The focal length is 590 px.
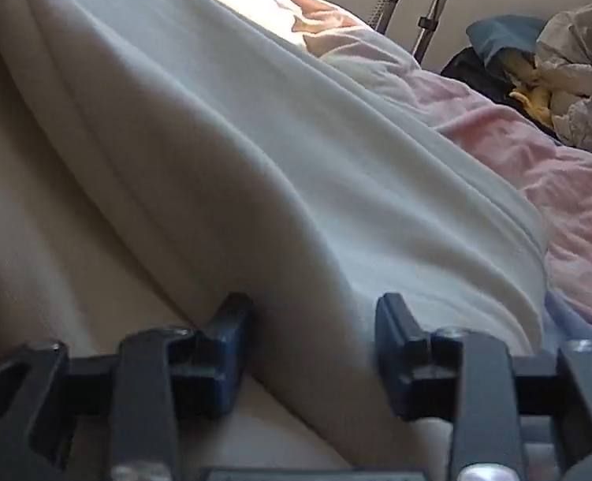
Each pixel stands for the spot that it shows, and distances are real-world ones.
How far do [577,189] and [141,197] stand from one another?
0.47 meters

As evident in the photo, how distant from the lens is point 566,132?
1118 mm

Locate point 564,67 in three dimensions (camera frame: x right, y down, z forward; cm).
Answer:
(60.6, -37.8, 118.5)

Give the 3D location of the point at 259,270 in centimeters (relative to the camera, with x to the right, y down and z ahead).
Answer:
(-0.8, 0.6, 12.7)

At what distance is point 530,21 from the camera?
1.44 meters

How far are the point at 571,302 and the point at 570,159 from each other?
0.816ft

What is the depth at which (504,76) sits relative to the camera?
53.17 inches

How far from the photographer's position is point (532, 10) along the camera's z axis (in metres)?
1.53

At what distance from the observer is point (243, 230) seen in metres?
0.13

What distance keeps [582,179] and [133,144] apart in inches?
19.56

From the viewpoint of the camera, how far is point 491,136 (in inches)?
20.40

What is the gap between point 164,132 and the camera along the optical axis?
0.13 m

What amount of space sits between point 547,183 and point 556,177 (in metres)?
0.02

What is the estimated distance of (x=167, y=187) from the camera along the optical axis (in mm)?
131

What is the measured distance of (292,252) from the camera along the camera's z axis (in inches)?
4.94

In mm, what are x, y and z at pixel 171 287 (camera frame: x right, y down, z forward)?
(-28, 11, 132)
